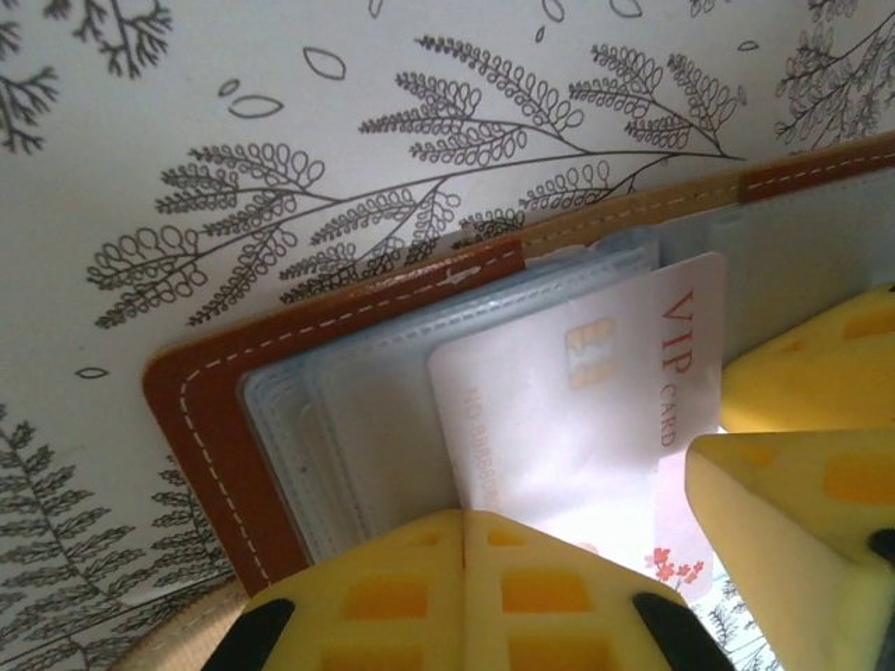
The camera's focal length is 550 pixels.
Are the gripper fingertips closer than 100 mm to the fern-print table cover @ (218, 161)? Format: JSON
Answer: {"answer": true}
